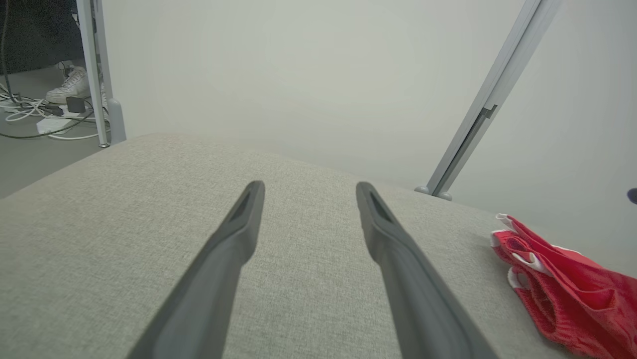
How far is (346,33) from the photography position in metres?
0.552

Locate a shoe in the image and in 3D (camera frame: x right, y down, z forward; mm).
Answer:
(67, 88), at (-1116, -382, 1028)

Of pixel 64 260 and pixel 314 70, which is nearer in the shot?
pixel 64 260

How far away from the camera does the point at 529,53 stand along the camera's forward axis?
0.514 m

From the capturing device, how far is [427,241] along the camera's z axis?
11.28 inches

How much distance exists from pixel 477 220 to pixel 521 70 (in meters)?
0.406

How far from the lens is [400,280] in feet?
0.215

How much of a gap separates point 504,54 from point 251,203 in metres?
0.679

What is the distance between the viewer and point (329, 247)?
0.804ft

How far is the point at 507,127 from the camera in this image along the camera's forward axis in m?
0.593

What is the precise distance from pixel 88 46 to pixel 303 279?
1.032m

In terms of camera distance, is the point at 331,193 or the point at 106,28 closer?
the point at 331,193

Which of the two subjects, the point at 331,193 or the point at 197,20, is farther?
the point at 197,20

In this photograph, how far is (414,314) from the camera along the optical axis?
0.057 metres

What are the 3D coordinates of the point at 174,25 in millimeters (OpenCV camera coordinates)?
(-358, -373, 596)

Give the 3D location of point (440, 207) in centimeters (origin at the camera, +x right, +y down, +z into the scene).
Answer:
(19.5, 5.4, 38.4)

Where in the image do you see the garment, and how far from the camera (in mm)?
(563,284), 199 mm

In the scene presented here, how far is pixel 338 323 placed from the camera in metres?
0.182

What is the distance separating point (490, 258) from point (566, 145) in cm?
54.6
